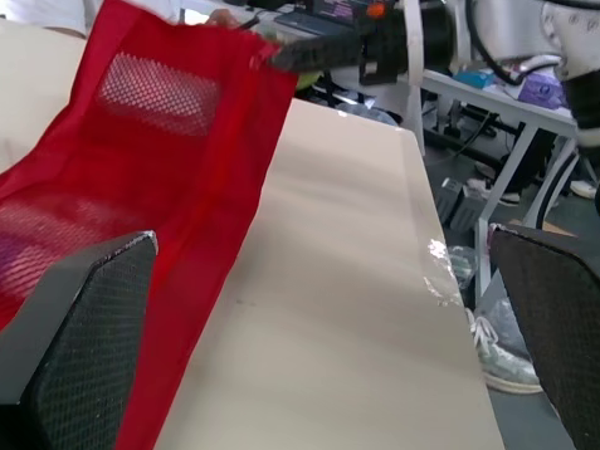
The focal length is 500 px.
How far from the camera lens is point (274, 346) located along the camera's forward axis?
0.293 metres

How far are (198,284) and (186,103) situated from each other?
16.0 centimetres

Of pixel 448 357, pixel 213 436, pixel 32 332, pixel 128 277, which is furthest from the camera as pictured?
pixel 448 357

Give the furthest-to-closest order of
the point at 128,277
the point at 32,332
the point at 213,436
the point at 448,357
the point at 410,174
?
the point at 410,174 → the point at 448,357 → the point at 213,436 → the point at 128,277 → the point at 32,332

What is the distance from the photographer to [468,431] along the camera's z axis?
0.919 ft

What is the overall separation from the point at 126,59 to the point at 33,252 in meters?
0.189

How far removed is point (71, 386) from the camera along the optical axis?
64 mm

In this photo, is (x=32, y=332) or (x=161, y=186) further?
(x=161, y=186)

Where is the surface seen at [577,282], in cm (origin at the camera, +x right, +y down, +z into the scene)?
(4.2, 0.9, 7.7)

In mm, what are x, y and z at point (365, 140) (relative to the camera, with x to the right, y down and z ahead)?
(81, -106, 617)

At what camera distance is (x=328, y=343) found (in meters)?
0.307

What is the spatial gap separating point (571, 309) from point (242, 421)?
0.200 m

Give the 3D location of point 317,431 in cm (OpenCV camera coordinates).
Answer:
(0.9, 10.3, 25.3)

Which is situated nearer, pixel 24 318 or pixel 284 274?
pixel 24 318

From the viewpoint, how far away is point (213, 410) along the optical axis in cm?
24.6

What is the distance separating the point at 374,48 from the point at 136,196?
0.679 feet

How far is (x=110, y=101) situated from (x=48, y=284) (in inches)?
13.97

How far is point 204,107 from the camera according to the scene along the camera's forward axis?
1.264 feet

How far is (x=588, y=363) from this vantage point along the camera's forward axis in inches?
2.94

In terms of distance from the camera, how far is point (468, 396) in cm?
30.1

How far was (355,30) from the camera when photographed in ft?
1.212

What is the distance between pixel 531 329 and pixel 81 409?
0.076m

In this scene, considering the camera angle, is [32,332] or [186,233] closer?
[32,332]
